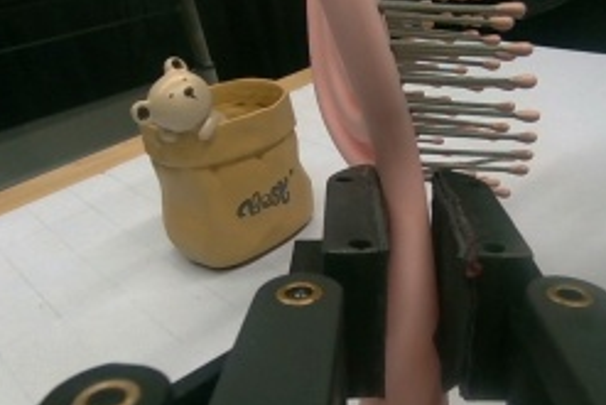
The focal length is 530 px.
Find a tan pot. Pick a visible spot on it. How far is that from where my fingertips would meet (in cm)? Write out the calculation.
Where the fingertips would meet: pixel (399, 228), depth ≈ 10.8 cm
Tan pot: pixel (229, 187), depth ≈ 26.3 cm
Forward = object depth - fingertip depth = 26.3 - 10.8 = 15.5 cm
Right of the fingertips ≈ -7.7 cm
Down from the fingertips ≈ -2.7 cm
Straight-line distance = sqrt(forward^2 + right^2 + down^2) = sqrt(15.5^2 + (-7.7)^2 + (-2.7)^2) = 17.5 cm
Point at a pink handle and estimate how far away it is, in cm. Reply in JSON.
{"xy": [396, 362], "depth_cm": 9.4}
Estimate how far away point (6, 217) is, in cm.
36.7
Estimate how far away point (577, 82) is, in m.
0.456
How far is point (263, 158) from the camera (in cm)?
26.9
